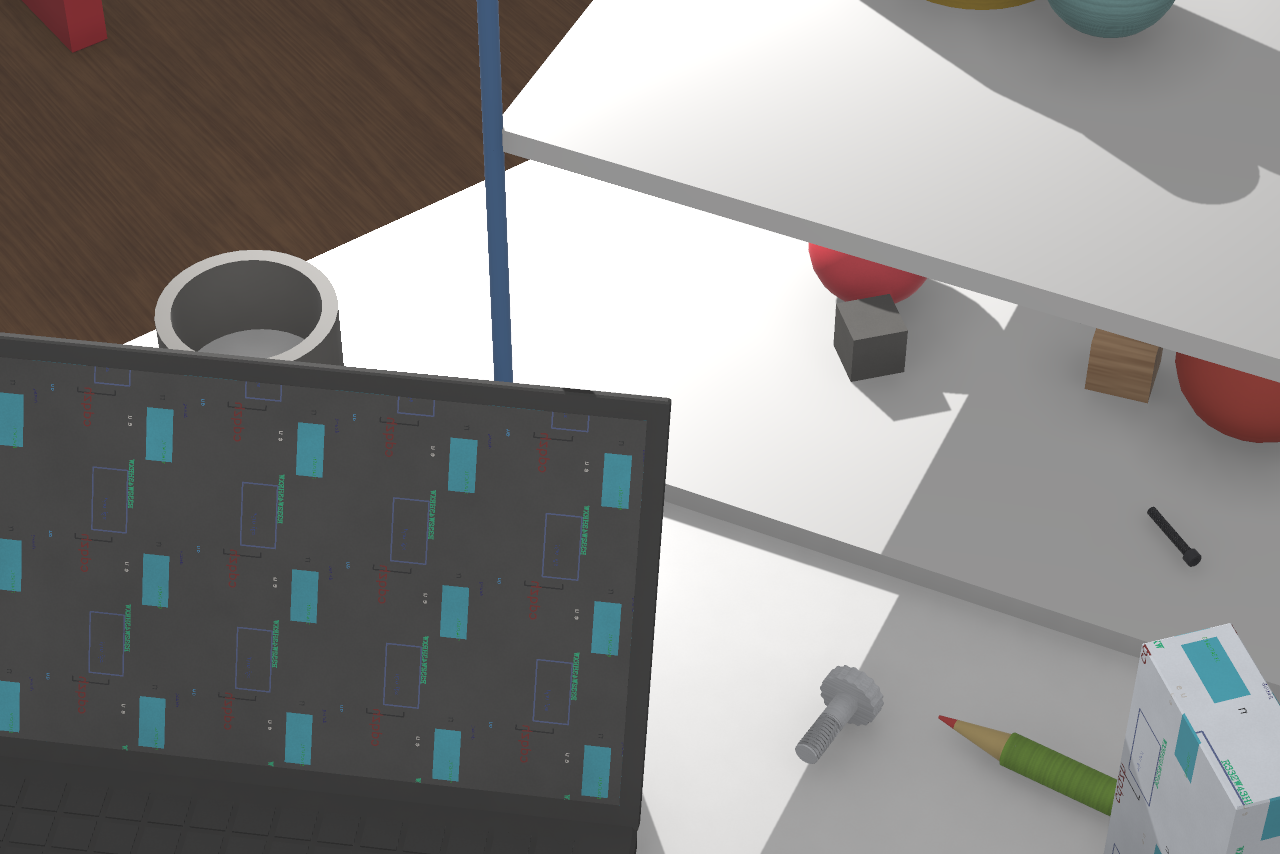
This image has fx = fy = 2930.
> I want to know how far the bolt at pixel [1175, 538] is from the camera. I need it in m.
1.40 m, roughly.
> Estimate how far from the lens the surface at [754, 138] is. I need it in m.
About 1.32 m from the camera.
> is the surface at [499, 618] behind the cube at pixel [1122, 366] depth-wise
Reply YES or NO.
NO
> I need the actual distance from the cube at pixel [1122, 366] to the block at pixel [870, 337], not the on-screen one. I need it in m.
Close to 0.13 m.
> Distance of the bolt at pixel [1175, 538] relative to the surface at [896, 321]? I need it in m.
That's roughly 0.18 m.
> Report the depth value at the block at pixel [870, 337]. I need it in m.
Looks like 1.47 m.
